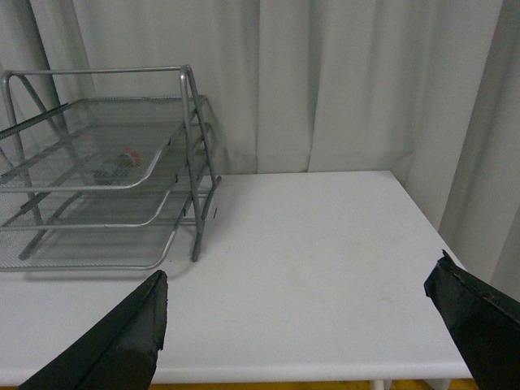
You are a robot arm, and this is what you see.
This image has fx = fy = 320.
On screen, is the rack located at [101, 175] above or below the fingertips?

In the image, the rack located at [101, 175] is above the fingertips.

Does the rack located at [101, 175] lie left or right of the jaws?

The rack located at [101, 175]? left.

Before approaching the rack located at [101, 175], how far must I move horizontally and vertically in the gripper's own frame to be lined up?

The gripper should go 22.6 cm to the left and 12.3 cm down.

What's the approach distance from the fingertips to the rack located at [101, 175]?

32.1 cm along the approach axis.

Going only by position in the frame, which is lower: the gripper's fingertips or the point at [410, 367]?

The point at [410, 367] is lower in the frame.

